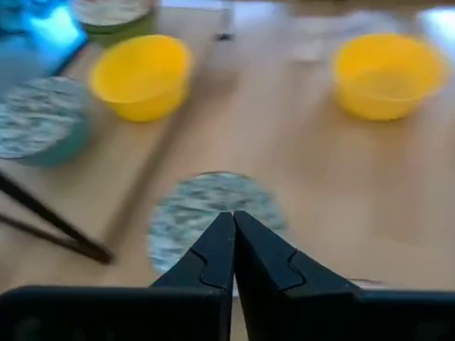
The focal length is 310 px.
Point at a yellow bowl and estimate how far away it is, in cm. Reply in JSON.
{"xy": [138, 76], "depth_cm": 39.4}
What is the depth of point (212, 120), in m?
0.415
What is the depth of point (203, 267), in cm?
6.5
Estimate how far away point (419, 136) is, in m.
0.347
